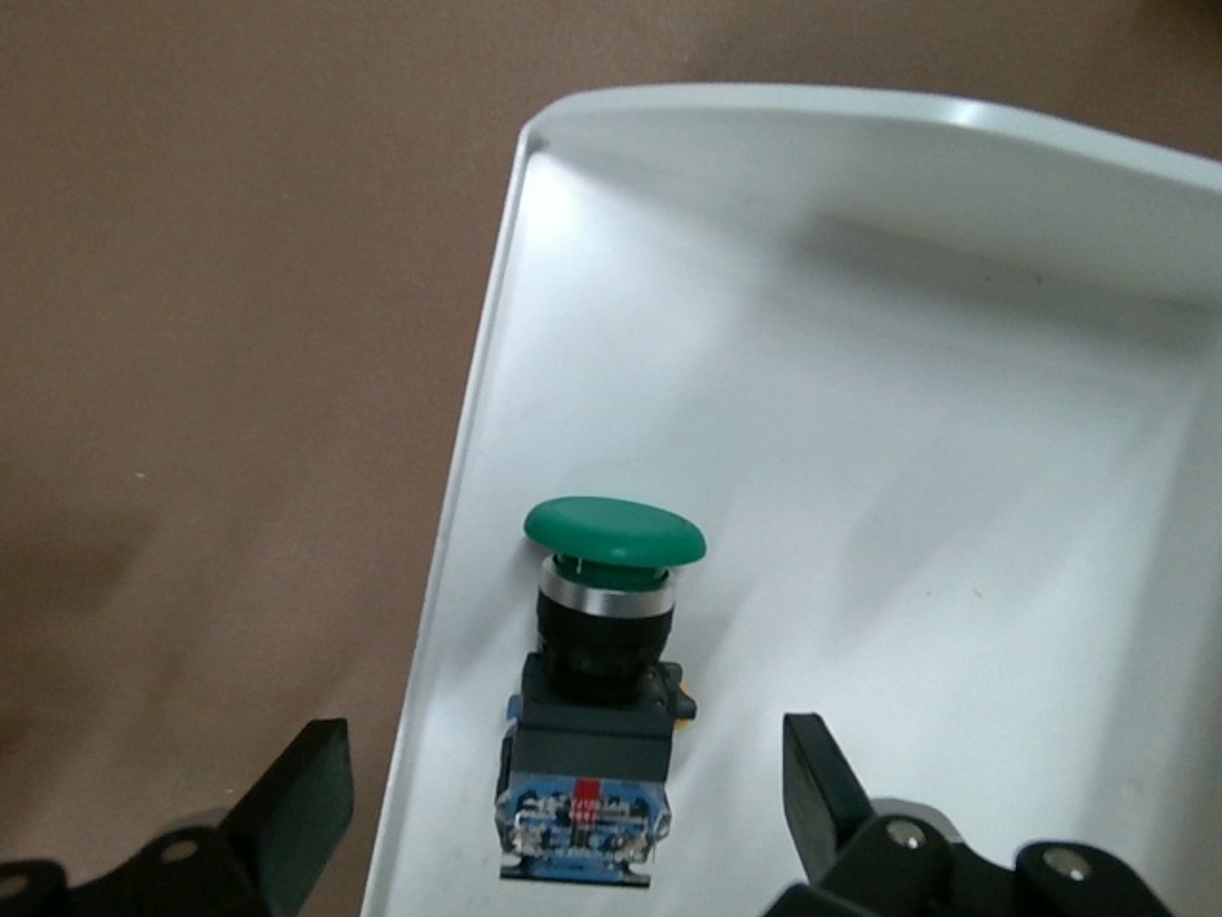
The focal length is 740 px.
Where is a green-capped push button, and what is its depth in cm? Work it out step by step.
Position in the image: (608, 543)
Edge pixels: (530, 537), (706, 550)
Span in pixels = √((706 − 530)² + (550 − 537)²) = 176 px
Real span ≈ 4.7 cm
Depth = focal length × real span / span in pixels = 740 × 4.7 / 176 = 19.8 cm
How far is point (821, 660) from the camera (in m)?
0.228
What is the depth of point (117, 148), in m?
0.235
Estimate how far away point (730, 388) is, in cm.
21.7
